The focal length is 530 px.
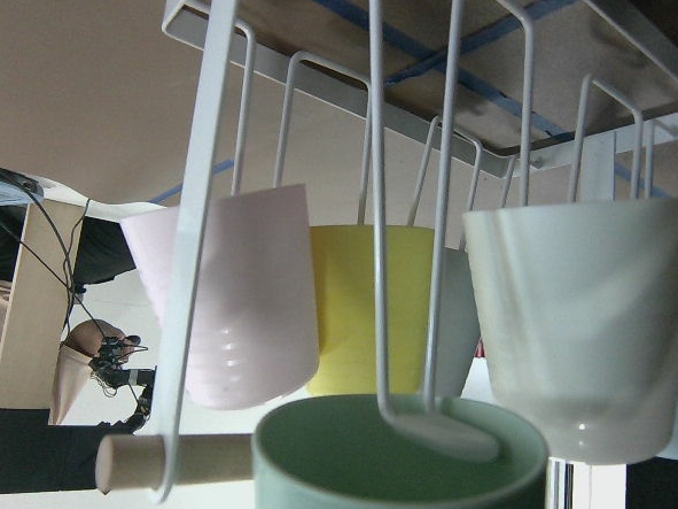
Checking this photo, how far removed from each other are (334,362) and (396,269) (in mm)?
51

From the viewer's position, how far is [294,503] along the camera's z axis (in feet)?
0.40

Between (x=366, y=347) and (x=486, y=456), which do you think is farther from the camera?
(x=366, y=347)

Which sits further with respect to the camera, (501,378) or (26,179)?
(26,179)

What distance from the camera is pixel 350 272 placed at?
0.23 metres

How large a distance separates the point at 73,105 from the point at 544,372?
0.31m

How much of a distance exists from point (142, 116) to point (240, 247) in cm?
19.4

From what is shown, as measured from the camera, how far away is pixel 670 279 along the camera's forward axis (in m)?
0.17

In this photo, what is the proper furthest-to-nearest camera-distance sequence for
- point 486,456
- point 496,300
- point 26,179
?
point 26,179 > point 496,300 > point 486,456

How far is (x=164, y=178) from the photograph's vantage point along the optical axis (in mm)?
472

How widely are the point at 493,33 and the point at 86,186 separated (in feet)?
1.42

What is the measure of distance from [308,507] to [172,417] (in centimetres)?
4.9

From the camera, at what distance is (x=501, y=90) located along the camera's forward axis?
0.875ft

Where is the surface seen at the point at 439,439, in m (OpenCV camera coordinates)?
(0.030, 0.055, 0.159)

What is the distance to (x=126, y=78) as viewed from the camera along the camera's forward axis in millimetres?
294

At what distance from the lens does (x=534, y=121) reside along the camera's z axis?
295mm

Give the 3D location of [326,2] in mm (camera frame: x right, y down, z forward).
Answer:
(-5, -100, 213)

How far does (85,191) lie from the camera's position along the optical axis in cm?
53.7

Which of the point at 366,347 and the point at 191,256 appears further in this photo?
the point at 366,347

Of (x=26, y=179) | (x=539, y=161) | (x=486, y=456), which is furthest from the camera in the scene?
(x=26, y=179)

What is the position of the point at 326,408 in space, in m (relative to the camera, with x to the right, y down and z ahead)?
(-0.004, 0.049, 0.171)

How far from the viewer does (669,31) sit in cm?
20.7

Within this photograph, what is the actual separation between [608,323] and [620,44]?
0.13 metres
